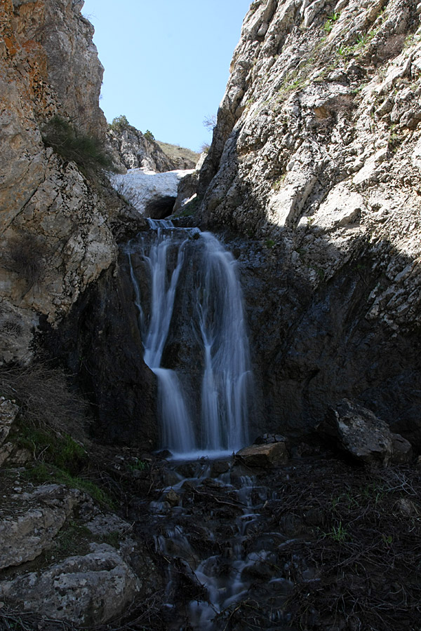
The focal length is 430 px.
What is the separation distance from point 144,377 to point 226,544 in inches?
166

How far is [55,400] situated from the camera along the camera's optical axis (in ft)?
20.9

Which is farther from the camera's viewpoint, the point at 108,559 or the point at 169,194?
the point at 169,194

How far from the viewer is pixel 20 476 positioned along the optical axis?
15.3 feet

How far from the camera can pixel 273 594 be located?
4.21 metres

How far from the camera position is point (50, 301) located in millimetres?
7824

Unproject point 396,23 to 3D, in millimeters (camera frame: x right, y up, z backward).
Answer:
(4799, 7528, -10977)

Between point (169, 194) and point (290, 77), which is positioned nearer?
point (290, 77)

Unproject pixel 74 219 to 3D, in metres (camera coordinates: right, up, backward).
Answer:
(-2.64, 1.85, -8.25)

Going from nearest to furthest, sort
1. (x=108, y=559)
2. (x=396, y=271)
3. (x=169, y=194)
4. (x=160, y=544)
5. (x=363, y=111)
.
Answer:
(x=108, y=559) → (x=160, y=544) → (x=396, y=271) → (x=363, y=111) → (x=169, y=194)

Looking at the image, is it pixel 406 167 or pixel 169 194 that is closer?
pixel 406 167

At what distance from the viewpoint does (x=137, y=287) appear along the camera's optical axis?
1049 centimetres

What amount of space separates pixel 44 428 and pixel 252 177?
31.2 feet

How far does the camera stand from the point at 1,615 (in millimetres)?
3244

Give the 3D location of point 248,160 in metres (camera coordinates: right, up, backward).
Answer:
(1.14, 4.70, -12.94)

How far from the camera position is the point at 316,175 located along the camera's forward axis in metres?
10.8

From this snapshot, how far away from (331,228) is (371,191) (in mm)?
1207

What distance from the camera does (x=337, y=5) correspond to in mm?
12938

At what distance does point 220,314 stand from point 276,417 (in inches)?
111

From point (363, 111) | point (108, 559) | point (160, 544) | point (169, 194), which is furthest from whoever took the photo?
point (169, 194)

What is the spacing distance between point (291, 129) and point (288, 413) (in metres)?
7.76

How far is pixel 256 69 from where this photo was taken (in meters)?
15.5

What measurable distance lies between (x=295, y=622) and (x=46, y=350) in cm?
569
